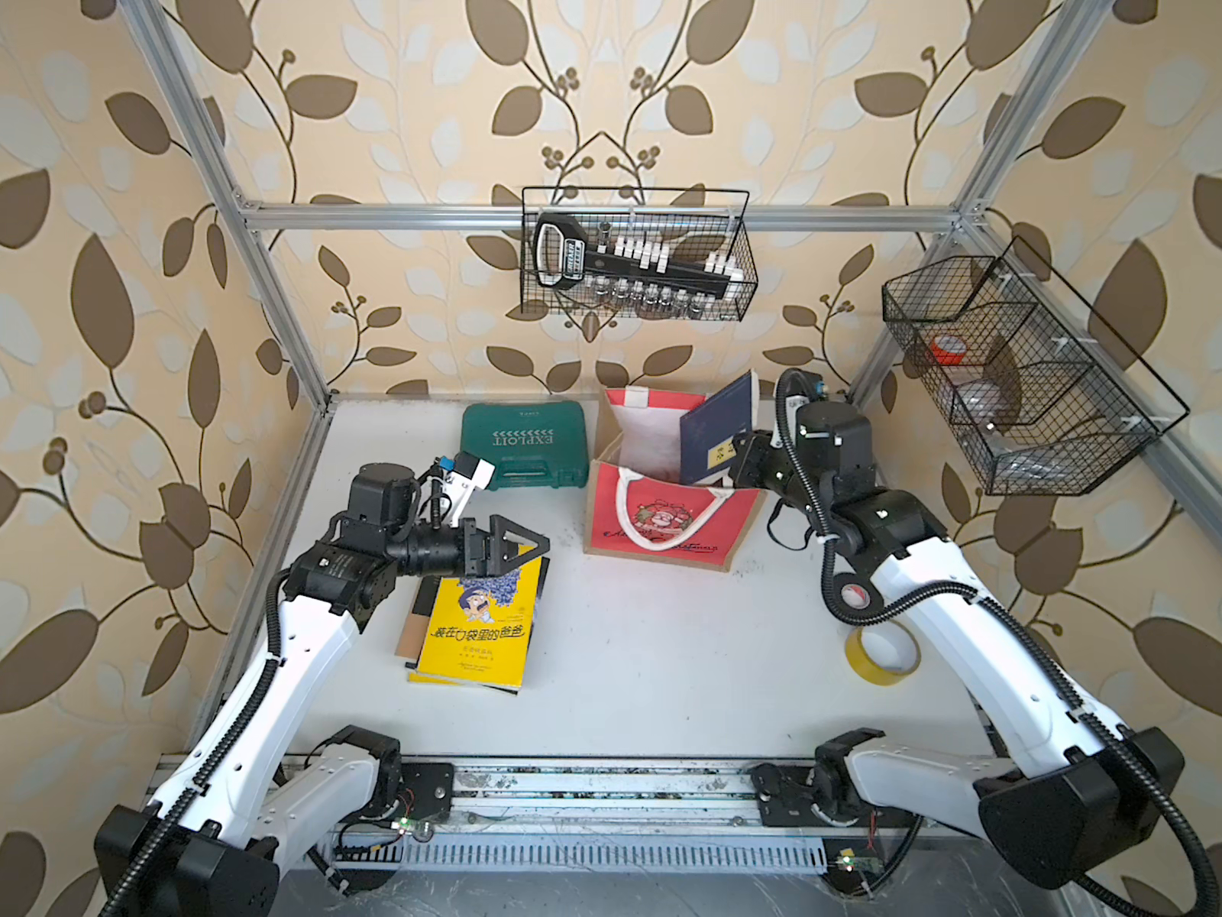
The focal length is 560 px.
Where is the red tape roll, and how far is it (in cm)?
(946, 348), 81.6 cm
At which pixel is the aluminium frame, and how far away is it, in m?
(256, 217), 0.924 m
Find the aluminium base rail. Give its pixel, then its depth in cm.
(546, 814), 73.7 cm
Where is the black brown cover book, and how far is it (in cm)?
(408, 644), 79.2 cm
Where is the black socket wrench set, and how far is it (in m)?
(633, 267), 0.844 m
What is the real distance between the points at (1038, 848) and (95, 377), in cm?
102.2
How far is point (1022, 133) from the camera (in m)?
0.808
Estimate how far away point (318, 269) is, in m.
1.023
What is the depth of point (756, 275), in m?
0.842
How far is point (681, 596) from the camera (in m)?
0.954
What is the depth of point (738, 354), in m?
1.165
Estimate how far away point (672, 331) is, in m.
1.123
